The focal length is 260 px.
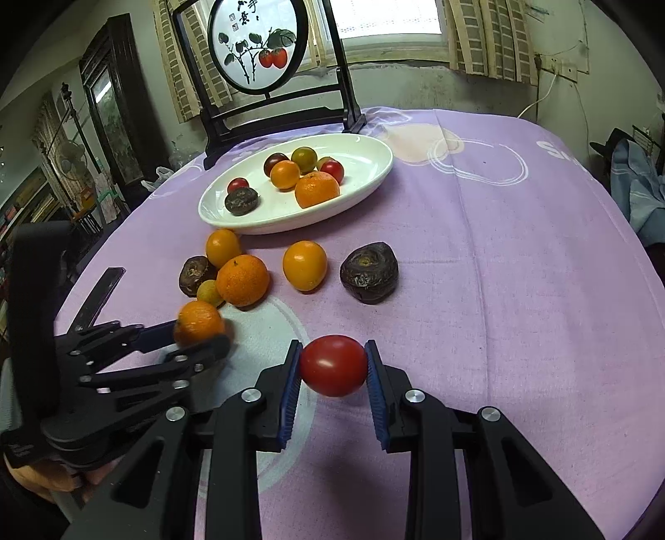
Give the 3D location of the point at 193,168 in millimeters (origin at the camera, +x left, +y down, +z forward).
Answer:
(345, -280, 515)

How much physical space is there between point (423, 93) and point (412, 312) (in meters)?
1.05

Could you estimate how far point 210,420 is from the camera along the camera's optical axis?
0.220ft

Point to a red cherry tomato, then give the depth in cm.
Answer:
(333, 366), 10.1 cm

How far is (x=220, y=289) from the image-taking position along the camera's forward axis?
7.71 inches

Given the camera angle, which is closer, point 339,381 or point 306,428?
point 339,381

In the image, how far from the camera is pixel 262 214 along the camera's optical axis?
28.6 centimetres

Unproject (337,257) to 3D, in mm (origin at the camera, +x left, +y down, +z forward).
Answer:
(-3, -23, 224)

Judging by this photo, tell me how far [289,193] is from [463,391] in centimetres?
28.5

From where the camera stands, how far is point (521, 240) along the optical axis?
18.8 centimetres

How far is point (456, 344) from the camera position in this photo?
151 millimetres

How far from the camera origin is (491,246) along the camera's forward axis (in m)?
0.19

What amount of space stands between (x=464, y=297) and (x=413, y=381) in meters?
0.07

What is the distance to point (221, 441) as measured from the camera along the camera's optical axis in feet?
0.18

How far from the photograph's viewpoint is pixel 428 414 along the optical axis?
2.60 inches

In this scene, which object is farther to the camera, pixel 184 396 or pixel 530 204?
pixel 530 204

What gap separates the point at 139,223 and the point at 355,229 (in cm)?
43.3

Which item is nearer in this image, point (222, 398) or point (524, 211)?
point (222, 398)
